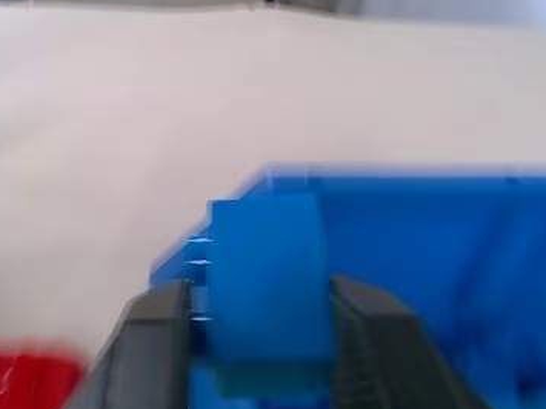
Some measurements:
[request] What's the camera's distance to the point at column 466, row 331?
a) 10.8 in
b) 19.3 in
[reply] a) 10.8 in
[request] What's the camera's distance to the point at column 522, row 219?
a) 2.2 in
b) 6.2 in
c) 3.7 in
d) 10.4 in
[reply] d) 10.4 in
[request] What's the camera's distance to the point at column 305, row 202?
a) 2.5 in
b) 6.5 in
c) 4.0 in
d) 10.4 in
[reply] c) 4.0 in
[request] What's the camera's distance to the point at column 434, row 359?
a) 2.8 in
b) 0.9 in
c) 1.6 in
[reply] a) 2.8 in
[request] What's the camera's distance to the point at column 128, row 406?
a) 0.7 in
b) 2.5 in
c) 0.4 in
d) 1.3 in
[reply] b) 2.5 in
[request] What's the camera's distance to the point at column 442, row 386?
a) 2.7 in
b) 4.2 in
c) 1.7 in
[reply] a) 2.7 in
